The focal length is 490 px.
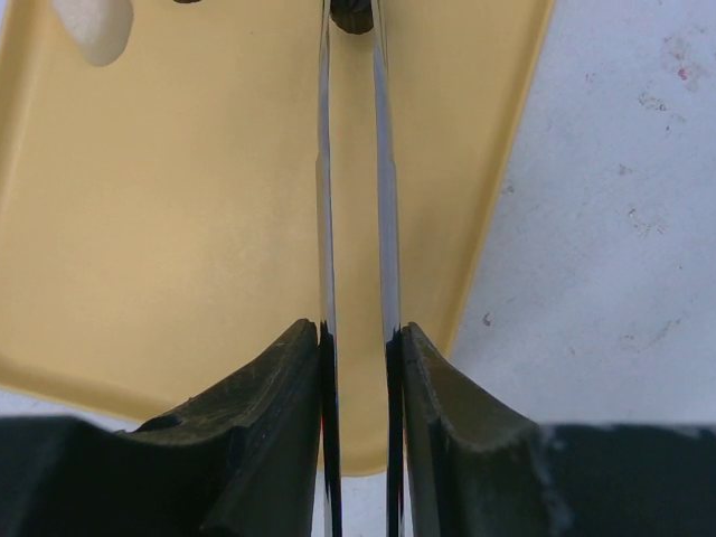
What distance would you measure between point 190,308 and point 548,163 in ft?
0.59

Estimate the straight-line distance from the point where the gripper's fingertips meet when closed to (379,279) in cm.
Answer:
7.9

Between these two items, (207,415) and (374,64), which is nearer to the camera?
(207,415)

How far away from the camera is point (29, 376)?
0.23 m

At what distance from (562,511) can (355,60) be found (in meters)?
0.22

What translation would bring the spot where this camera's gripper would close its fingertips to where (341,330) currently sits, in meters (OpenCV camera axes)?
(-0.008, 0.010, 0.079)

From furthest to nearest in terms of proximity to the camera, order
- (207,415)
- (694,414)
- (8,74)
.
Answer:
1. (694,414)
2. (8,74)
3. (207,415)

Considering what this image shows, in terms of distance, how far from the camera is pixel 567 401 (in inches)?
9.20

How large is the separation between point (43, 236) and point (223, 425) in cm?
19.9

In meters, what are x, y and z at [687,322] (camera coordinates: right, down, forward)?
(0.163, 0.027, 0.231)

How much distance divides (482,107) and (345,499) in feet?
0.65

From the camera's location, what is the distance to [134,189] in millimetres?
222

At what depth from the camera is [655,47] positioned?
222 millimetres

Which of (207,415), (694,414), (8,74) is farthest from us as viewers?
(694,414)

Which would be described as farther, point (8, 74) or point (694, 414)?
point (694, 414)

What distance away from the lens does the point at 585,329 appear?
23.1cm

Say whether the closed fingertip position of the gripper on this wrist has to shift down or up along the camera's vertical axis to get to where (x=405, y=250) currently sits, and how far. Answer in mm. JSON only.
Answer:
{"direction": "up", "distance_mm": 27}

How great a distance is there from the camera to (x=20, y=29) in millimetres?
212

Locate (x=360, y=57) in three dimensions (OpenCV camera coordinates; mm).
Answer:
(1, -95, 219)

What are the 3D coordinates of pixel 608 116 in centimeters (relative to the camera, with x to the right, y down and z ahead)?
(11.8, -7.2, 22.4)

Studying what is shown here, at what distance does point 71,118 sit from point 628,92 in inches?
10.07

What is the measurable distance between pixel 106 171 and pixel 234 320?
0.09 metres

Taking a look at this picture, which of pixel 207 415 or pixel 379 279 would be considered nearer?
pixel 207 415

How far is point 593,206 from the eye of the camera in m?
0.23

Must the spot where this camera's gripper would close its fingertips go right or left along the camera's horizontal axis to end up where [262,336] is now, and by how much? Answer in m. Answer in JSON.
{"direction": "left", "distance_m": 0.045}

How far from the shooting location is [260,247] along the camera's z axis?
22.5cm

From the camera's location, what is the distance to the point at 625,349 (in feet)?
0.76
